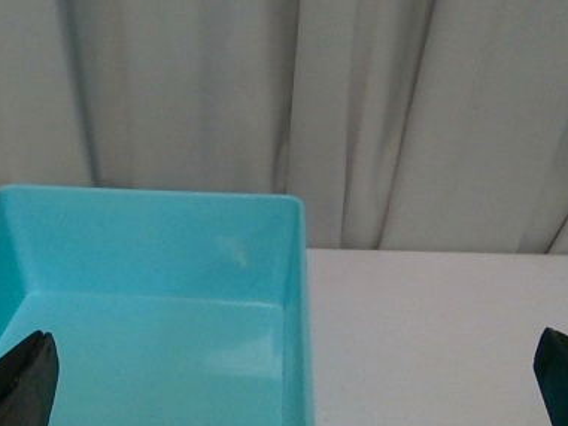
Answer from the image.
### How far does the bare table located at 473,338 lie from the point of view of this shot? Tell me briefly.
The bare table located at 473,338 appears at a camera distance of 48.8 centimetres.

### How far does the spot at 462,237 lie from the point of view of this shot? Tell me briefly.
The spot at 462,237 appears at a camera distance of 57.6 centimetres.

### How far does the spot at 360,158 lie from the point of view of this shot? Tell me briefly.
The spot at 360,158 appears at a camera distance of 50.7 centimetres.

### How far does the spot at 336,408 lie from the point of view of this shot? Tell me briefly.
The spot at 336,408 appears at a camera distance of 41.6 centimetres.

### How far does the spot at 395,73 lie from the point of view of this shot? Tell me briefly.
The spot at 395,73 appears at a camera distance of 47.4 centimetres.

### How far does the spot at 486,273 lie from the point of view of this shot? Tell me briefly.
The spot at 486,273 appears at a camera distance of 56.4 centimetres.

